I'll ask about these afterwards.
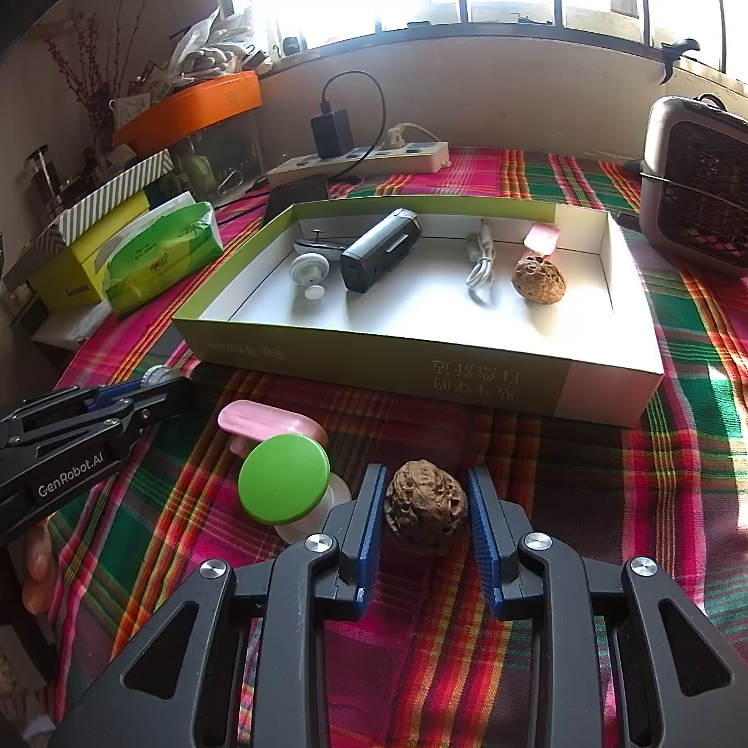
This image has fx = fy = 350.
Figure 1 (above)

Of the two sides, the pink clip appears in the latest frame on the left.
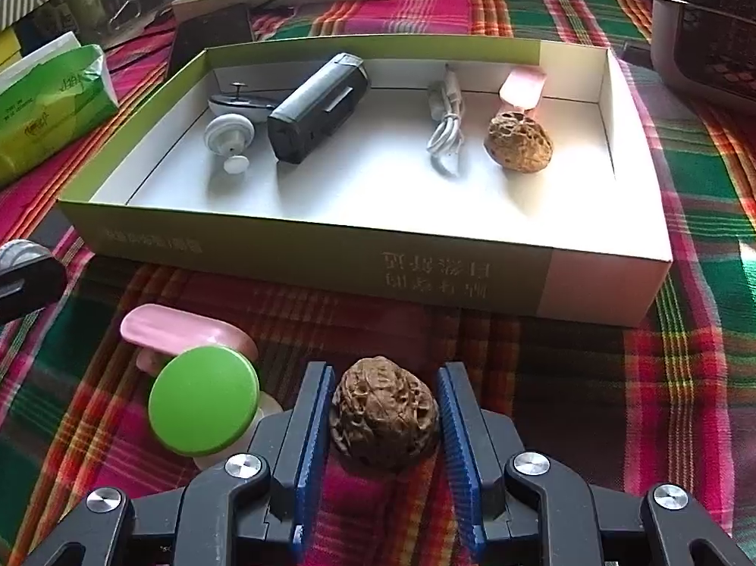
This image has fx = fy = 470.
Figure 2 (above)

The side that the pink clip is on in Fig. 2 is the left.
